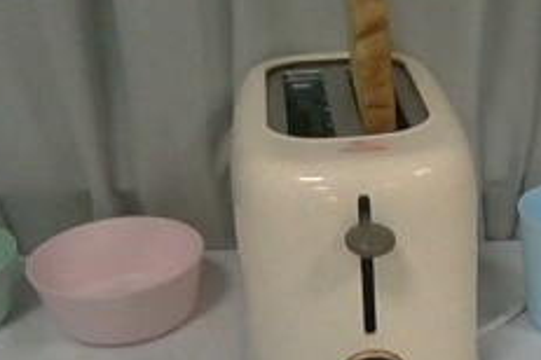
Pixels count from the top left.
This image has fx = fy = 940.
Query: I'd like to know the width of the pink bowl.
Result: 11.1 cm.
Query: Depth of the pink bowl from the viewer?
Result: 68.4 cm.
